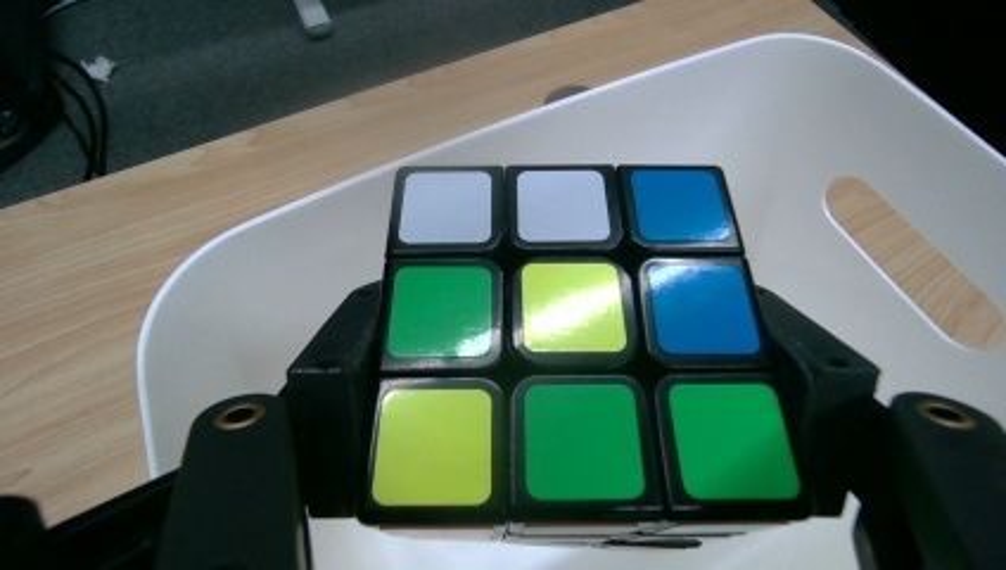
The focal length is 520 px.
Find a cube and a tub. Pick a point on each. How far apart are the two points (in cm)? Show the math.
Cube: at (575, 340), depth ≈ 7.9 cm
Tub: at (831, 131), depth ≈ 20.5 cm
Offset across the image ≈ 14.0 cm
Depth offset = 20.5 − 7.9 = 12.6 cm
Distance = √(offset across the image² + depth offset²) = √(14.0² + 12.6²) = 18.8 cm
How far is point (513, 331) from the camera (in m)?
0.08
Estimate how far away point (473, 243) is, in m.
0.09
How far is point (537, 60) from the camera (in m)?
0.40
